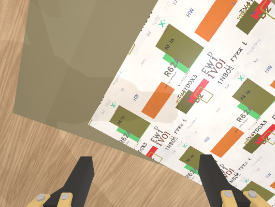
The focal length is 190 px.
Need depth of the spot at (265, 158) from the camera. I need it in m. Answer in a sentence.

It's roughly 0.232 meters from the lens.

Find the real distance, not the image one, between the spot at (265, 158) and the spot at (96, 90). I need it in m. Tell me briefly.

Estimated: 0.226 meters.

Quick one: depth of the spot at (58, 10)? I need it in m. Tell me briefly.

Estimated at 0.186 meters.

